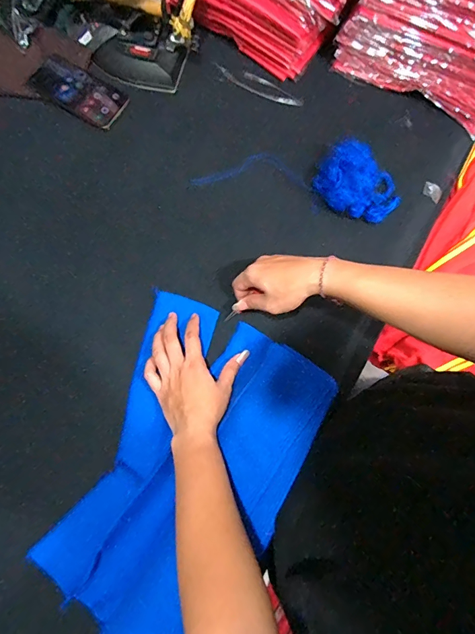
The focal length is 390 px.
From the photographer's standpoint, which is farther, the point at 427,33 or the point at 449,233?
the point at 449,233

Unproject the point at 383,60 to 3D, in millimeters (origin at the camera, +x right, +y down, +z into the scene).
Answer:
(240, -419, 633)

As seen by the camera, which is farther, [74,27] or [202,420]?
[74,27]

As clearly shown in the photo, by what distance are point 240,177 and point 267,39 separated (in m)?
0.230

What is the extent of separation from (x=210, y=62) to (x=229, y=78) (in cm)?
3.9

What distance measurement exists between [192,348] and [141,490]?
22.6cm

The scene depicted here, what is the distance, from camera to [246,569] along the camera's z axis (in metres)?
0.364

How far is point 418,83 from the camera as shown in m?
0.636

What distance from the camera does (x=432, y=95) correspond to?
64.3cm

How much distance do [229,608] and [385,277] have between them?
35.4 cm

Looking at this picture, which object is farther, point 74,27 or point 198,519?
point 74,27

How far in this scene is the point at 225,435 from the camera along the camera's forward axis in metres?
0.490

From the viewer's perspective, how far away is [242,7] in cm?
62.3

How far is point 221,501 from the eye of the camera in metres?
0.407

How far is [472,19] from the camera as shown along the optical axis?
52.8 cm

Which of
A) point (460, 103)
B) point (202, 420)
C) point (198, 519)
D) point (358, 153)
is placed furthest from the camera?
point (460, 103)

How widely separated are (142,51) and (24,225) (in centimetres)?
41.4

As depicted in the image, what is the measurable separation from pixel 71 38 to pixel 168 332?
0.556 meters

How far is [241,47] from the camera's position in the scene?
669 millimetres

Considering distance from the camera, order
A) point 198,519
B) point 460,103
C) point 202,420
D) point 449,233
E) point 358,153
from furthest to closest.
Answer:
point 449,233, point 460,103, point 358,153, point 202,420, point 198,519

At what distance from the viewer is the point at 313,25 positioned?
0.602 meters

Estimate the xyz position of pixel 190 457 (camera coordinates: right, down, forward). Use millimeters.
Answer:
(-53, 160, 440)

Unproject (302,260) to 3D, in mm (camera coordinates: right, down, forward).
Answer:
(82, -72, 486)
